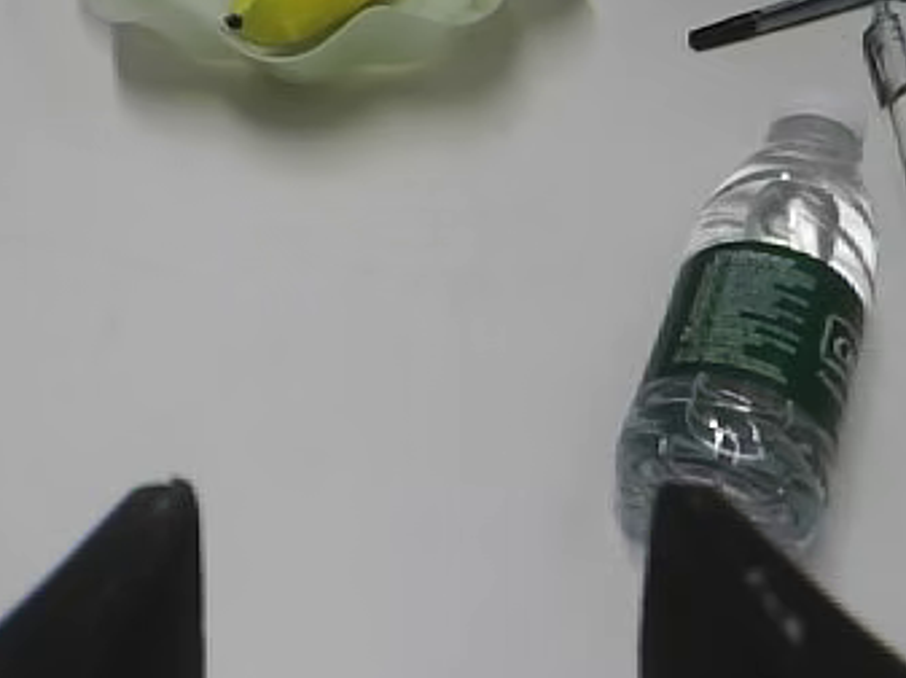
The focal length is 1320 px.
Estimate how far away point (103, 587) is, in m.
0.095
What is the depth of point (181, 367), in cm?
43.7
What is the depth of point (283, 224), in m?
0.481
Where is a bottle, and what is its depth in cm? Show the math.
Location: (740, 404)
Edge pixels: (667, 312), (856, 353)
Size in pixels = sqrt((856 - 667)**2 + (353 - 312)**2) = 193 px
Physical size ~ 5.3 cm
Distance from the camera = focal length * physical size / size in pixels = 1320 * 5.3 / 193 = 36.2 cm
